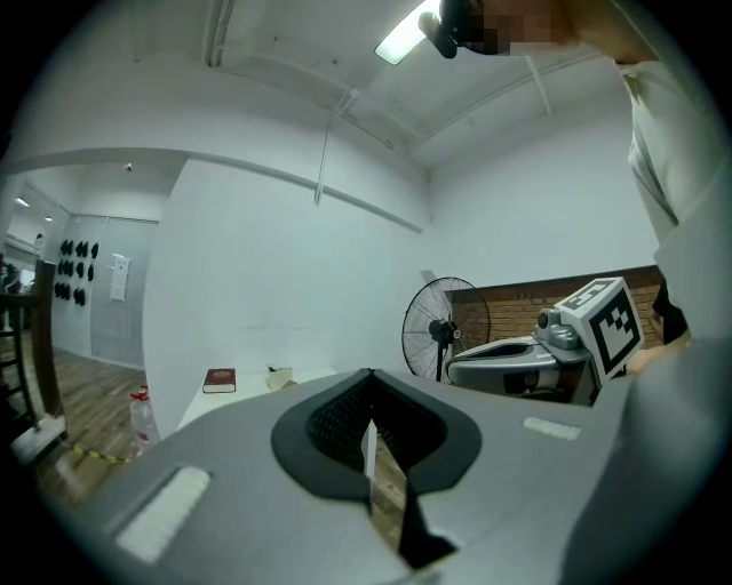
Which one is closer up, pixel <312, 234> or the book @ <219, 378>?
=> The book @ <219, 378>.
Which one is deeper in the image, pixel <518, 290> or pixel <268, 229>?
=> Pixel <518, 290>.
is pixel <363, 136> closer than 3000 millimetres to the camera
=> Yes.
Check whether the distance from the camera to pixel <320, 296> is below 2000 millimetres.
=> Yes.
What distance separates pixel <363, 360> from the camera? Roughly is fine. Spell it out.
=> One thousand two hundred sixty-two millimetres.
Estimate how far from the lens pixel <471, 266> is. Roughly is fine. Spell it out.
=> One thousand four hundred fifty millimetres.
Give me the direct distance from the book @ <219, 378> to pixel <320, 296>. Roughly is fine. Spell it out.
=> Seven hundred forty-two millimetres.
